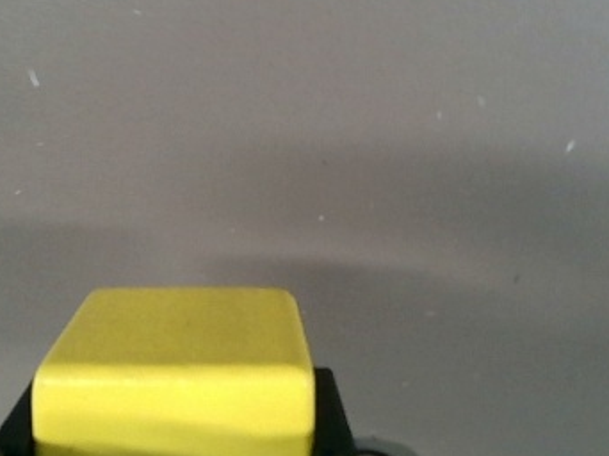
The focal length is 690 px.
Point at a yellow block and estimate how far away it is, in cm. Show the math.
Location: (173, 392)
Endpoints: (34, 433), (312, 433)
Span in the image = 312 - 34 = 278 px
Physical span: about 4.9 cm
Depth = focal length * physical span / span in the image = 690 * 4.9 / 278 = 12.2 cm
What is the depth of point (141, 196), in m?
0.248
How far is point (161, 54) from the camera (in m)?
0.237
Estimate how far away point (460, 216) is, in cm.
24.7
